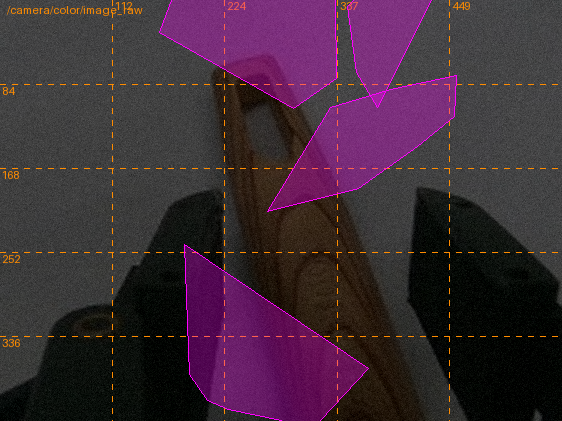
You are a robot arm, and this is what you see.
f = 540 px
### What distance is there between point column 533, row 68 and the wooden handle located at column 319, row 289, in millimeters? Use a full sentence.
Point column 533, row 68 and the wooden handle located at column 319, row 289 sit about 82mm from each other.

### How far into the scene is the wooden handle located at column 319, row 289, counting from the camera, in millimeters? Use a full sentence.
Measured from the camera, the wooden handle located at column 319, row 289 is 96mm away.

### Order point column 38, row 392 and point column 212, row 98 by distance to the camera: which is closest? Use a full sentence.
Between point column 212, row 98 and point column 38, row 392, the nearer to the camera turns out to be point column 38, row 392.

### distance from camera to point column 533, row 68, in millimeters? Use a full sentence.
Point column 533, row 68 has a depth from the camera of 133mm.

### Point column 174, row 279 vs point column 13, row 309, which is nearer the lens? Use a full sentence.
Between point column 174, row 279 and point column 13, row 309, the one more in the foreground is point column 174, row 279.

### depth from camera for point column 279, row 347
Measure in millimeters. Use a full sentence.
The distance from the camera to point column 279, row 347 comes out to 102mm.

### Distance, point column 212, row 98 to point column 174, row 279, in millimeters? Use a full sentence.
The real-world distance between point column 212, row 98 and point column 174, row 279 is approximately 67mm.

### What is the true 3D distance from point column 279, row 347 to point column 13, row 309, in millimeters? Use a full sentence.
distance from point column 279, row 347 to point column 13, row 309 is roughly 57mm

